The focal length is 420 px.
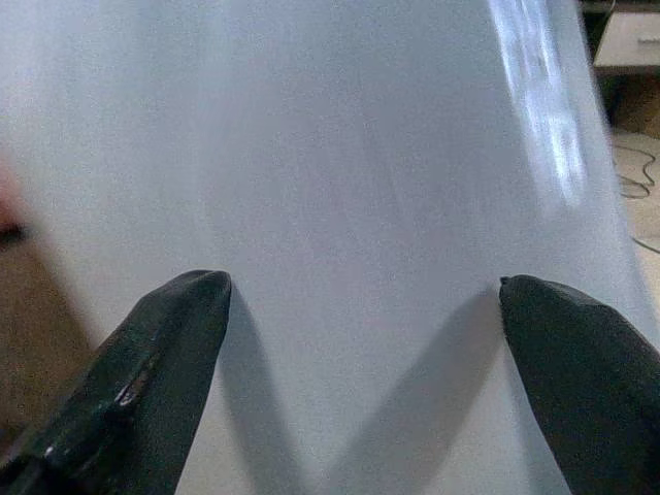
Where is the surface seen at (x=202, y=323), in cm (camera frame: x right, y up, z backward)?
(-2.7, -1.5, -8.4)

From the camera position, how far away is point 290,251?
106 mm

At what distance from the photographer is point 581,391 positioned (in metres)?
0.073

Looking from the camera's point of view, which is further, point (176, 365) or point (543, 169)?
point (543, 169)

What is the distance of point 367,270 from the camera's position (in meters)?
0.106

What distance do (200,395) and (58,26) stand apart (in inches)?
3.96

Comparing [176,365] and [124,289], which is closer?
[176,365]

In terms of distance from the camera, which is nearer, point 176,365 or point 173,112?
point 176,365

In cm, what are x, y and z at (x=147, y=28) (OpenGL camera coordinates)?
(-4.7, 5.6, -10.4)

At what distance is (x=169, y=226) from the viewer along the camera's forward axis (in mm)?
106

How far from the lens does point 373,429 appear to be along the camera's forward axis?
0.354ft

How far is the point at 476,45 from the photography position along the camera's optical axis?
10.2 centimetres

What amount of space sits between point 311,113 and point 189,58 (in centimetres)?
3.3

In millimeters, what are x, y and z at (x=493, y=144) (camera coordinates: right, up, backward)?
(40, 26, -106)

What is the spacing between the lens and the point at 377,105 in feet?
0.339

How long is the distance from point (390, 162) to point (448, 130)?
0.017m

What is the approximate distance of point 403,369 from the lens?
10.7cm

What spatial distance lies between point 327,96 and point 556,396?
0.083 meters

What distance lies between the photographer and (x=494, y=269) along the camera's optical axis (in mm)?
107

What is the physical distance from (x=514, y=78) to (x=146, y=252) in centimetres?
10.3

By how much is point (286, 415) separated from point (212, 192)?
6.0 centimetres
